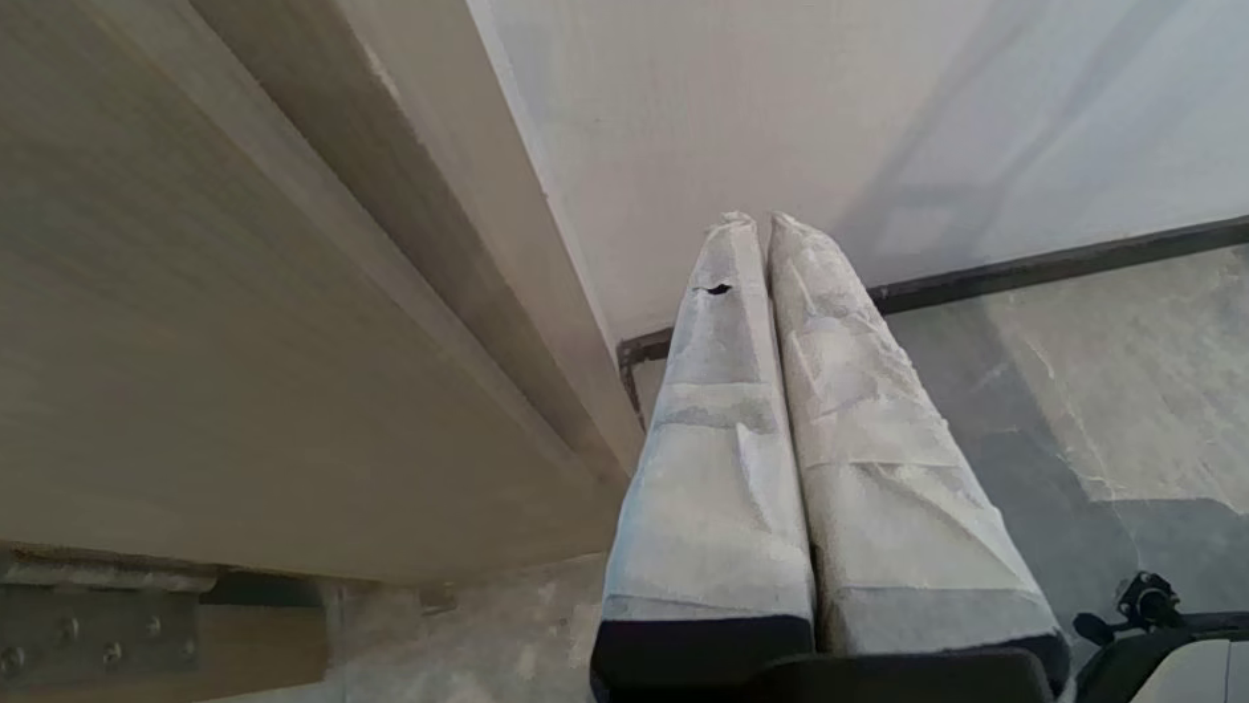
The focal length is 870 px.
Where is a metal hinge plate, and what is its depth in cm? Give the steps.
Location: (88, 638)
Endpoints: (92, 590), (92, 683)
Span in the image = 683 − 590 = 93 px
Real span ≈ 4.0 cm
Depth = focal length × real span / span in the image = 870 × 4.0 / 93 = 37.4 cm
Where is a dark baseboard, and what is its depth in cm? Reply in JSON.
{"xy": [1066, 264], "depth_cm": 76.9}
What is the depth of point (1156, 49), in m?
0.456
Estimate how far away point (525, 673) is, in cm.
67.1
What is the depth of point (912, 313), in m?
0.774
